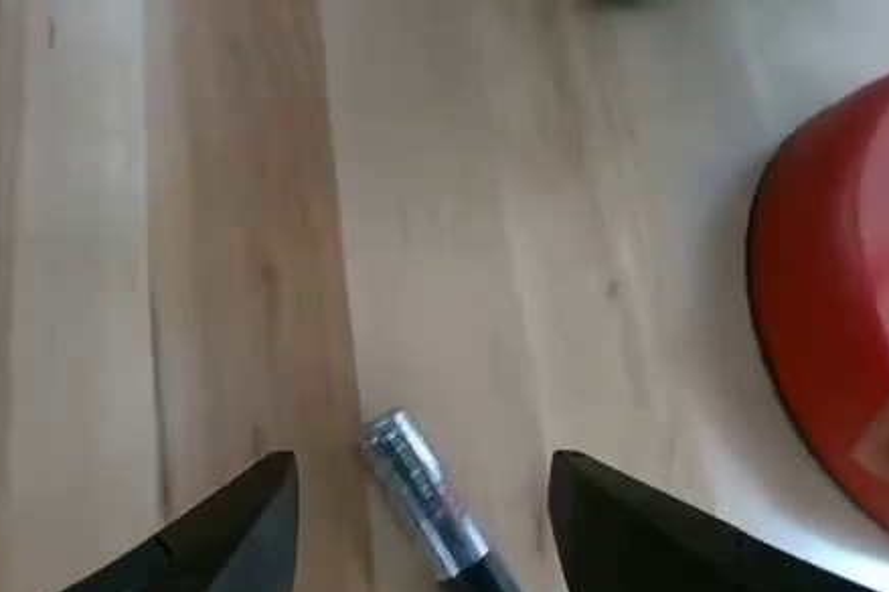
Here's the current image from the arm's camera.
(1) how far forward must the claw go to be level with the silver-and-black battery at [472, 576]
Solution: That'd be 1.6 centimetres.
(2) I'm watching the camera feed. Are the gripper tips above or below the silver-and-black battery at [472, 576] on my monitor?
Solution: The gripper tips appear above the silver-and-black battery at [472, 576] in the picture.
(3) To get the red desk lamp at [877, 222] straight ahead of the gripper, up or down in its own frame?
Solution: The gripper should go up.
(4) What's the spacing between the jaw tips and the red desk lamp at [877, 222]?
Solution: About 14.3 centimetres from the red desk lamp.
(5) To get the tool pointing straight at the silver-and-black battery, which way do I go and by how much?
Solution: Adjust 1.1 centimetres right and 3.3 centimetres down.
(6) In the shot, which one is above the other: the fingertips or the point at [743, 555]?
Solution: The fingertips appear above the point at [743, 555] in the shot.
